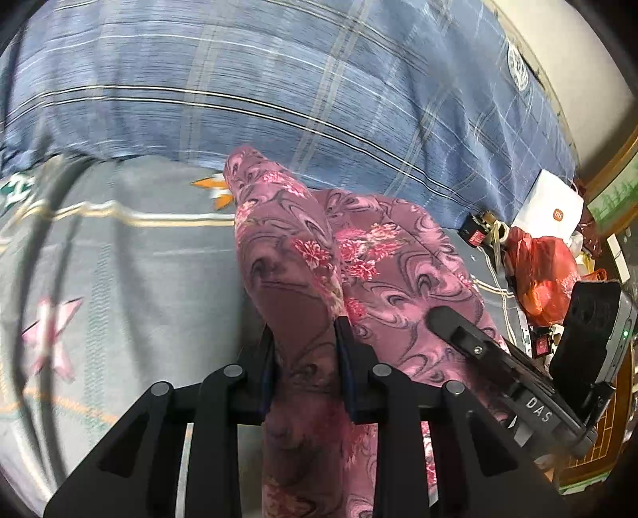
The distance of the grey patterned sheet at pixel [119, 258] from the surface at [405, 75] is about 39 cm.
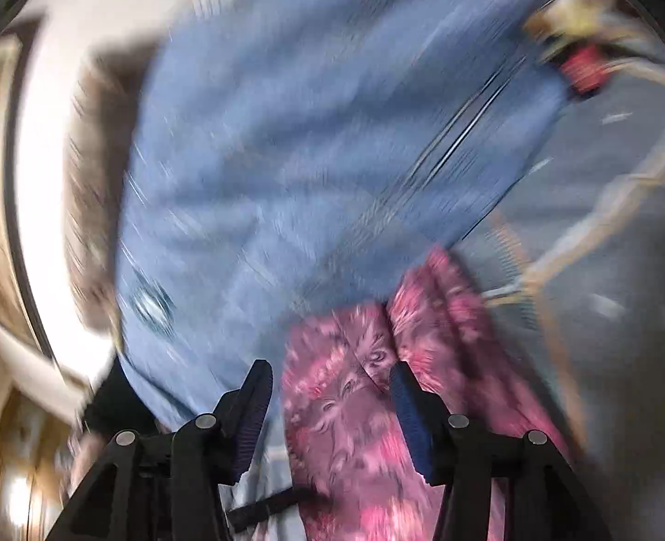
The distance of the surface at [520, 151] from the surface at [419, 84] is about 11 cm.
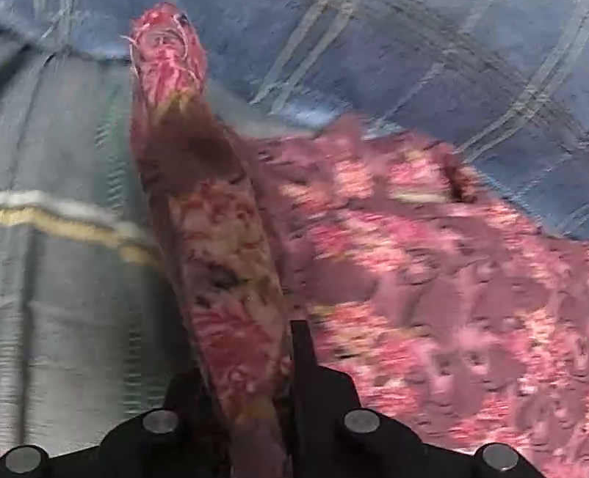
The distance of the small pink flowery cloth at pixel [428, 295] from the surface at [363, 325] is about 5 cm.
